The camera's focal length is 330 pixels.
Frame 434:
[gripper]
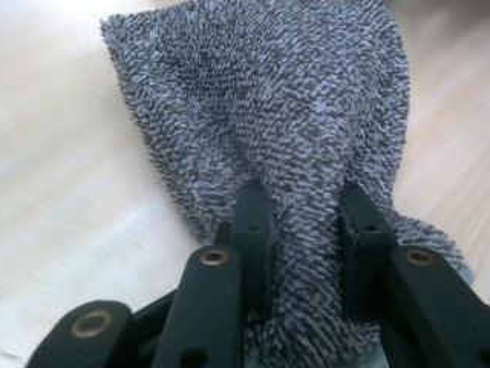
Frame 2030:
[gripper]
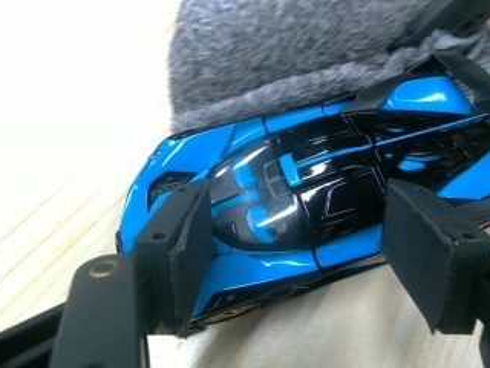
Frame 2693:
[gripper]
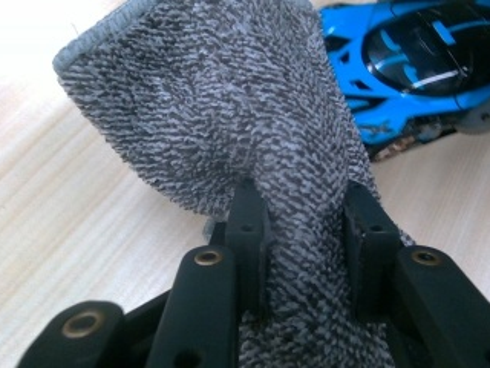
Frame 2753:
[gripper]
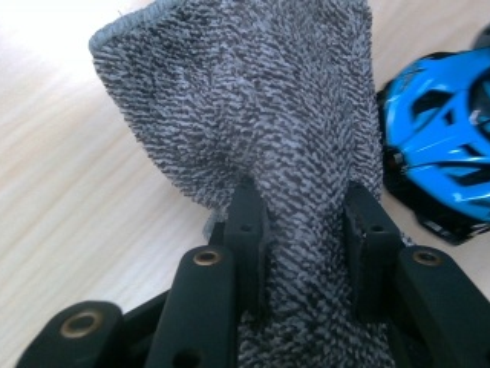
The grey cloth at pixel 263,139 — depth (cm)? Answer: approximately 9.2 cm
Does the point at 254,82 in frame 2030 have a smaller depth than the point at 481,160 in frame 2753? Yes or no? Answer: no
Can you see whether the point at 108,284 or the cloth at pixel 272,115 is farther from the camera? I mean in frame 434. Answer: the point at 108,284
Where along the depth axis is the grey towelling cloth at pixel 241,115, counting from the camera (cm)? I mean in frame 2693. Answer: approximately 9.6 cm
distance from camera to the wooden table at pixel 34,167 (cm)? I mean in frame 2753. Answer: approximately 19.7 cm
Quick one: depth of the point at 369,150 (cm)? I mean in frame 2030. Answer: approximately 9.4 cm
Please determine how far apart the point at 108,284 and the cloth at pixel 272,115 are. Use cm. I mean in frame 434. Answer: approximately 8.2 cm
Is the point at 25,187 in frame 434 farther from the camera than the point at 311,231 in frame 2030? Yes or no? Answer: yes
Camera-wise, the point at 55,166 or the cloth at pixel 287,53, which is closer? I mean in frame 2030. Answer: the cloth at pixel 287,53
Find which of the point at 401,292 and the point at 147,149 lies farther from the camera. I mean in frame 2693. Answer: the point at 147,149
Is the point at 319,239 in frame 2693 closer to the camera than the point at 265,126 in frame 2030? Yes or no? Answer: yes
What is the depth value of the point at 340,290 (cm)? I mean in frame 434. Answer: approximately 8.2 cm
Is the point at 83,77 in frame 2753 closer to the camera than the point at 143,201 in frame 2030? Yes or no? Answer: no
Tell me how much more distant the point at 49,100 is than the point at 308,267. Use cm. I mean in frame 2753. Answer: approximately 13.2 cm
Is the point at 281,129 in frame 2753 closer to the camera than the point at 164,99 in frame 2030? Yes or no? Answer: yes
